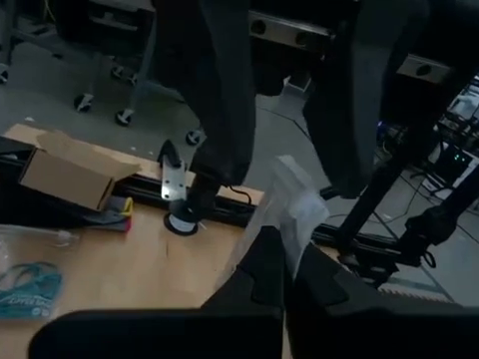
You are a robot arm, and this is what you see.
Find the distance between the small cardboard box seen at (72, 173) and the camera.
17.1in
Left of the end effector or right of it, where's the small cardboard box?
left
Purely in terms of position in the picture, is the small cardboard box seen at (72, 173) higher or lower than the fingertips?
higher
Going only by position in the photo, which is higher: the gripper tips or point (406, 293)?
the gripper tips
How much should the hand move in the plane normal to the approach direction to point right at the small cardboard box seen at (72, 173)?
left 9.9in and down 3.2in
